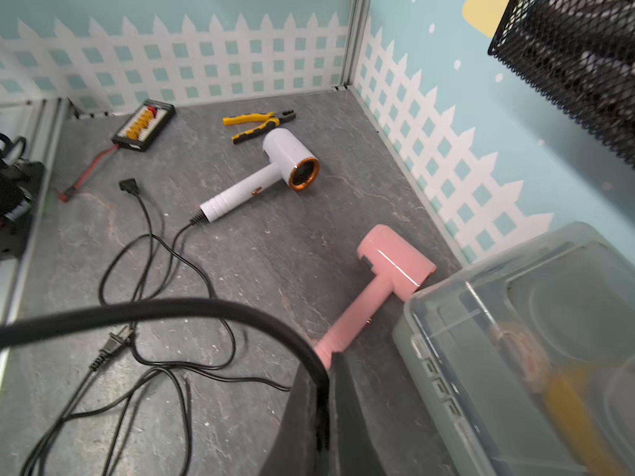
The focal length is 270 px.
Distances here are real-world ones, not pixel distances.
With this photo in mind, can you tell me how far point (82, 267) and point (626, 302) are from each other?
0.683 m

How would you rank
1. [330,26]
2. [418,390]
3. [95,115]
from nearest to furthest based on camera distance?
[418,390] → [95,115] → [330,26]

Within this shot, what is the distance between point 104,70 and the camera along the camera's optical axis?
59.8 cm

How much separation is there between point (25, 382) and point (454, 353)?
0.526 meters

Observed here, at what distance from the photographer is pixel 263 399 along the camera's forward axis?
366mm

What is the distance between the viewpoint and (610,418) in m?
0.203

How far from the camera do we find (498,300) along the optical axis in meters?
0.239

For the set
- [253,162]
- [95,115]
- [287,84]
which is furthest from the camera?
[287,84]

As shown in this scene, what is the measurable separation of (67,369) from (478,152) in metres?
0.696

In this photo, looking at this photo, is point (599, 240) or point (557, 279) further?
point (599, 240)

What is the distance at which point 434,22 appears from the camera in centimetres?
49.1

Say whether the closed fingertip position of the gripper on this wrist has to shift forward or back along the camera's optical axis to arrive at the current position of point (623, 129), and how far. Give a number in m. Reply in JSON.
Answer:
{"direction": "forward", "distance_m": 0.076}

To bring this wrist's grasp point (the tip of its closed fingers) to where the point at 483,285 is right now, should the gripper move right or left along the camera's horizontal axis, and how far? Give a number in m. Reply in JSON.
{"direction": "right", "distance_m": 0.153}

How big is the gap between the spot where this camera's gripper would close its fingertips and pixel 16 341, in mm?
80

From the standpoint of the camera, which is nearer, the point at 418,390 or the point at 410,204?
the point at 418,390

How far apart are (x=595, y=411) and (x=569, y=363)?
0.104 ft

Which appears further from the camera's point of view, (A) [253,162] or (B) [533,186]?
(A) [253,162]

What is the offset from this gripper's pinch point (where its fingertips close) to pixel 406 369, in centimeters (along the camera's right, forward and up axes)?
(13.3, 30.8, -13.4)

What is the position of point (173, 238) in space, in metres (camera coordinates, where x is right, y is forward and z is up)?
(-0.254, 0.469, 0.000)

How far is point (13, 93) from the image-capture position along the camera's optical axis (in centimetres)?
57.6

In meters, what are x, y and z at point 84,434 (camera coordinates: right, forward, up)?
(-0.283, 0.328, -0.222)

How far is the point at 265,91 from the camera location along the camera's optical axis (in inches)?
30.13

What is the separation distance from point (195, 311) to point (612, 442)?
301 mm

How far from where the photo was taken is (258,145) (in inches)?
23.82

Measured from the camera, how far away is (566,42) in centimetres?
18.9

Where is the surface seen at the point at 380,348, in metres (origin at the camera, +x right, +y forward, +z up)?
(0.097, 0.415, -0.157)

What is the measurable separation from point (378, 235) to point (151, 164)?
1.567 feet
